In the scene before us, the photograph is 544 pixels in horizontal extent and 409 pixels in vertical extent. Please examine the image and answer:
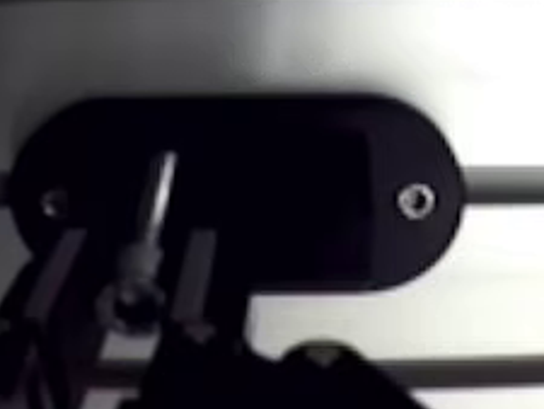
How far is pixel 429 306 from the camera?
22.5 centimetres

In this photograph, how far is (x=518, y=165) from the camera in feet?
0.696

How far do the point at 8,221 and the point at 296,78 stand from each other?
0.260 ft

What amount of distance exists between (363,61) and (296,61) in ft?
0.050

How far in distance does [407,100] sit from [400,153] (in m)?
0.015

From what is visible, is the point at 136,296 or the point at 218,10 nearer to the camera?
the point at 136,296

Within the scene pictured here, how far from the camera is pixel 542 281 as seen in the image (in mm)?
222

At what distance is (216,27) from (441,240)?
0.069 metres

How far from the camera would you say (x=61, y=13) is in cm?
20.6

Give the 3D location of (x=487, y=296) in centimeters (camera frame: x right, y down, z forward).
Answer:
(5.3, 2.3, 22.4)

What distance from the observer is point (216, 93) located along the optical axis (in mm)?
210

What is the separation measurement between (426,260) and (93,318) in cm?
7.8

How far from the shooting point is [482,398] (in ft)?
0.764

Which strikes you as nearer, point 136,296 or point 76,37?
point 136,296

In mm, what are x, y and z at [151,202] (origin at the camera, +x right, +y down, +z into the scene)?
(-25, 0, 188)

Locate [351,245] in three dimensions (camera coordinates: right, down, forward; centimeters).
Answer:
(1.8, 0.9, 20.6)

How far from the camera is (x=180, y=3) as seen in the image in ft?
0.669

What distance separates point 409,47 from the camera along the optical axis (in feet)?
0.672

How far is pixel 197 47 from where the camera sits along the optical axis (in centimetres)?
20.7
